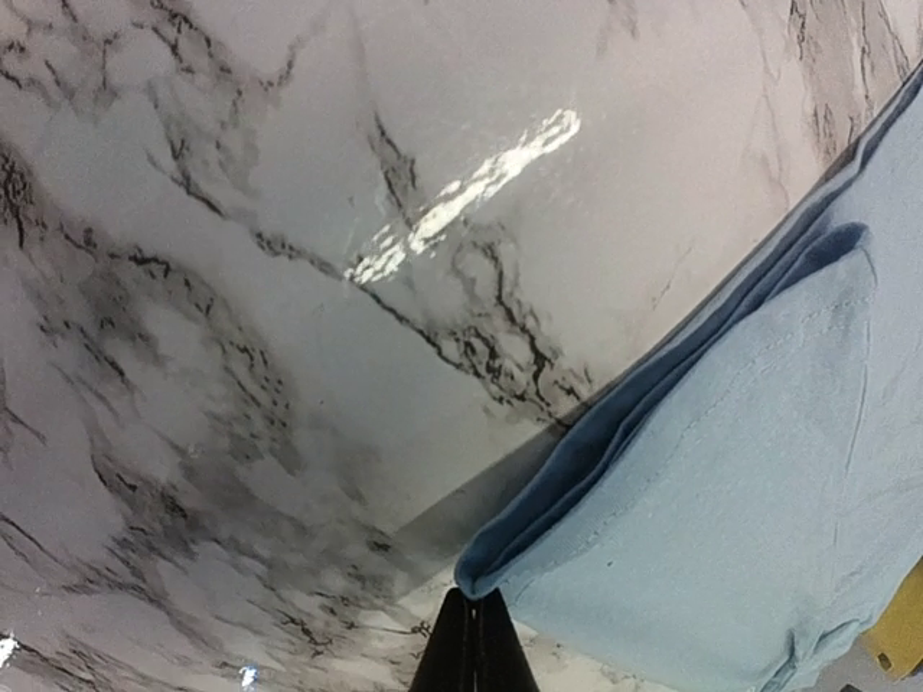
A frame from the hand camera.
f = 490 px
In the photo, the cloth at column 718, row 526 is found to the right of the gripper.
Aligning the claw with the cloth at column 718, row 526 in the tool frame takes 8.1 centimetres to the right and 2.3 centimetres down.
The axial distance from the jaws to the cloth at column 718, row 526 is 4.2 centimetres.
